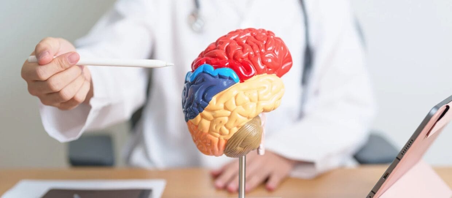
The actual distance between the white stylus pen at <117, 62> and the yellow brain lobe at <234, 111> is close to 138 mm.
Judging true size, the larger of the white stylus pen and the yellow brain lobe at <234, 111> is the white stylus pen.
